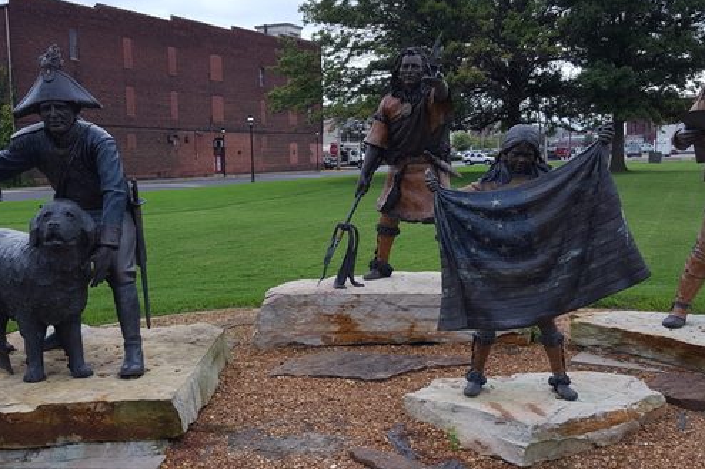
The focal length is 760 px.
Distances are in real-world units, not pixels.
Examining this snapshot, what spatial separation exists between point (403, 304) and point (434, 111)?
5.94 feet

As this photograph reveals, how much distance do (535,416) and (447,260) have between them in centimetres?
108

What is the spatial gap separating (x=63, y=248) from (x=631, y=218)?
15.7 m

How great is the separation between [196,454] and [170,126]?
42.9 meters

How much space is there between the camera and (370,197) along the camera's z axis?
2646 centimetres

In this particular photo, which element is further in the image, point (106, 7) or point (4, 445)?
point (106, 7)

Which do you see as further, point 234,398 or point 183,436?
point 234,398

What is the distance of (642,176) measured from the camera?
32.4 meters

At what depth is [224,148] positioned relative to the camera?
4985 centimetres

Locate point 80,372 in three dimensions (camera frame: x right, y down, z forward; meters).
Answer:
(-1.77, 0.90, 4.93)

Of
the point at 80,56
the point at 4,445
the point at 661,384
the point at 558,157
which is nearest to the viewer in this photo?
the point at 4,445

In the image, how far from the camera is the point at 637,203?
21564 mm

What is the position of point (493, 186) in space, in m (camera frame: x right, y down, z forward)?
(0.92, -0.32, 5.01)

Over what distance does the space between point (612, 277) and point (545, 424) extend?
1.01m

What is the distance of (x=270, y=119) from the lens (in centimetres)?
5346

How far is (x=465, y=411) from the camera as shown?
460 centimetres

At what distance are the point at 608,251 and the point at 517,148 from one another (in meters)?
0.85

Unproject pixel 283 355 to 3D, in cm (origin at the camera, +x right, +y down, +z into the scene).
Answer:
(-62, 109, 681)

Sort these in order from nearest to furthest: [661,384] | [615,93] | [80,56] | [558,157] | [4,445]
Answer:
[4,445], [661,384], [615,93], [80,56], [558,157]

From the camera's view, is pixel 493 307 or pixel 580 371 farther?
pixel 580 371

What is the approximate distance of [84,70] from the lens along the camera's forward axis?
130 ft

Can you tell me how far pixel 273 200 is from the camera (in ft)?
86.2

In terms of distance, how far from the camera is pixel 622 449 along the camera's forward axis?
4.48 meters
